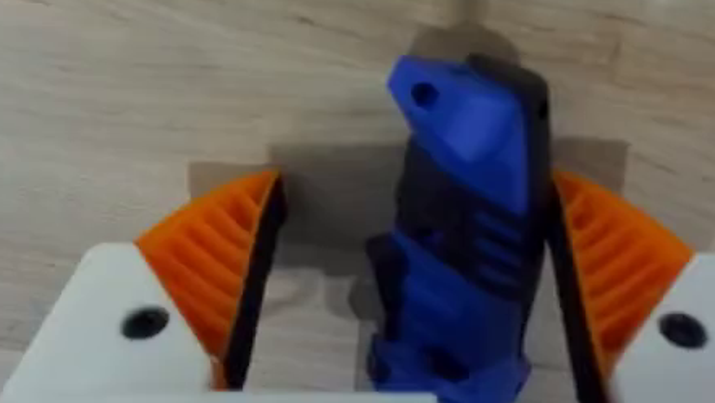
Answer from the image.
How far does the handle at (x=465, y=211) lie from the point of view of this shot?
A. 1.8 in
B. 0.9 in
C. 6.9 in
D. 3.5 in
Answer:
C.
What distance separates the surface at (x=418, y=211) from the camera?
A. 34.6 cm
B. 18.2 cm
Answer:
B.
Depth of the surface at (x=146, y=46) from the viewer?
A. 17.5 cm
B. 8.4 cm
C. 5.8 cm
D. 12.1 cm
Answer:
A.
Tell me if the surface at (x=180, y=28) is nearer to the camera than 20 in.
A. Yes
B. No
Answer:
A.
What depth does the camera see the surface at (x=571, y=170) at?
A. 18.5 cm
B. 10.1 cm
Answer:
A.
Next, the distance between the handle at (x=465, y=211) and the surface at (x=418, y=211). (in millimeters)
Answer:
15 mm
